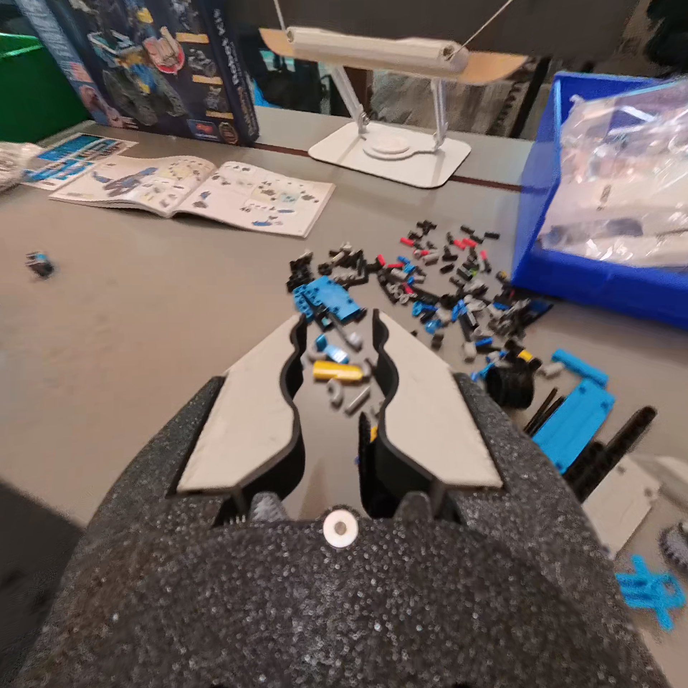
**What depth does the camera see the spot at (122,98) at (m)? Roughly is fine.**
0.48 m, roughly.

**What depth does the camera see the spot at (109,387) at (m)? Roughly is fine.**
0.23 m, roughly.

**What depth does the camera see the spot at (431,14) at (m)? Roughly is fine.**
0.28 m, roughly.

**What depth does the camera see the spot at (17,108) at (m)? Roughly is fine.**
0.46 m, roughly.

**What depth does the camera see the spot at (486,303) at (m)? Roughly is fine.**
0.27 m, roughly.

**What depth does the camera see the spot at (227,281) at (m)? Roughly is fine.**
0.30 m, roughly.

